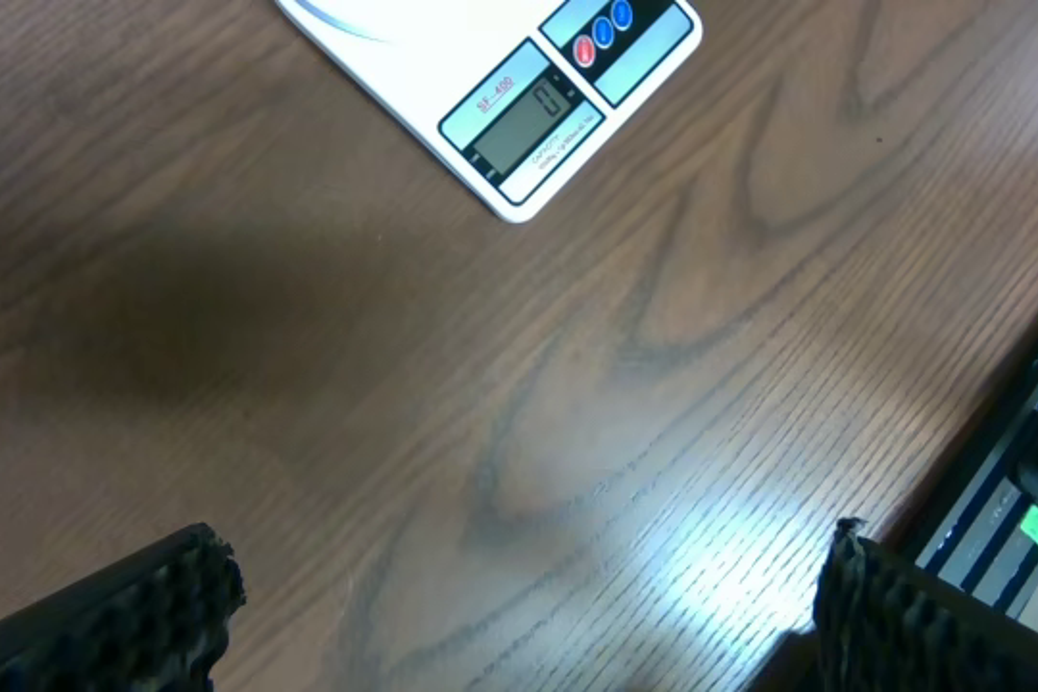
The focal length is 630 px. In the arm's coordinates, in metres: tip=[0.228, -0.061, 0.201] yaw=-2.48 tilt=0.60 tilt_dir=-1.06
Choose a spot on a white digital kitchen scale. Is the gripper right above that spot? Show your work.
White digital kitchen scale: at (514, 77)
Going straight down, the gripper lands at: (487, 474)
Gap right in the image ≈ 0.010 m
Gap up in the image ≈ 0.191 m
Image right, in the arm's axes = (cos(yaw), sin(yaw)) = (cos(-2.48), sin(-2.48)) = (-0.789, -0.614)
Image up, in the arm's axes = (-sin(yaw), cos(yaw)) = (0.614, -0.789)
Move = gap right × image right + gap up × image up = 0.010 × (-0.789, -0.614) + 0.191 × (0.614, -0.789) = (0.109, -0.157) m
Goal = tip + move = (0.228, -0.061) + (0.109, -0.157) = (0.337, -0.218) m
Length of the move = √(0.109² + (-0.157)²) = 0.191 m
Lined up (within 0.02 m)? 0.191 ≥ 0.02, so no
